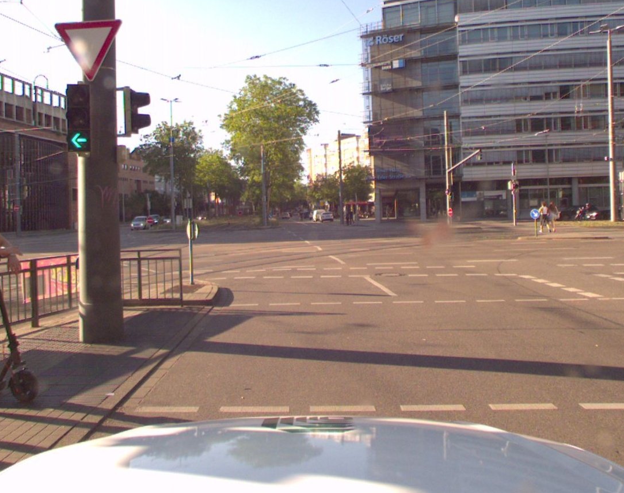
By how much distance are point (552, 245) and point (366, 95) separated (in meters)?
45.3

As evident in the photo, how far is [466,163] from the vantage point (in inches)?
2338

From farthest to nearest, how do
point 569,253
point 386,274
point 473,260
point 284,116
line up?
point 284,116 > point 569,253 > point 473,260 > point 386,274

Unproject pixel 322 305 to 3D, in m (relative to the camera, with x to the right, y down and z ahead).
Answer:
(0.18, 0.95, 9.35)

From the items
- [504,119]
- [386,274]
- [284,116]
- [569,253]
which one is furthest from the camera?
[284,116]

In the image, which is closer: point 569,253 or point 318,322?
point 318,322

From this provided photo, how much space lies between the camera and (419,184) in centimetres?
6202

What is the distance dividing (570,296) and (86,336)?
7.88m

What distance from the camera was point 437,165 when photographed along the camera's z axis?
6011cm

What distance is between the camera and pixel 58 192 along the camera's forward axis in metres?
76.5

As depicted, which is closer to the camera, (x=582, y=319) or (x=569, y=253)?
(x=582, y=319)

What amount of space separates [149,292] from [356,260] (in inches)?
327

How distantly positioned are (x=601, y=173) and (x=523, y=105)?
10.5m

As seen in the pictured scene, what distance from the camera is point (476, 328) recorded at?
24.3ft

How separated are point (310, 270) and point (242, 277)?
207cm

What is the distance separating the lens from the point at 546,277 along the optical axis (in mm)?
12765

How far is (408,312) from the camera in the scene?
854cm

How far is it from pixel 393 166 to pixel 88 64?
58003mm

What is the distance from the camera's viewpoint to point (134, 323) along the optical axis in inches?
315

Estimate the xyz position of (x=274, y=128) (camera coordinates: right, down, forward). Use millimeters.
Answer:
(-4408, -13688, 64493)

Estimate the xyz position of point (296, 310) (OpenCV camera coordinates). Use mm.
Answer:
(-252, 972, 8833)

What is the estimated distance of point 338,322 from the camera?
25.7ft

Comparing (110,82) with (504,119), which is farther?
(504,119)
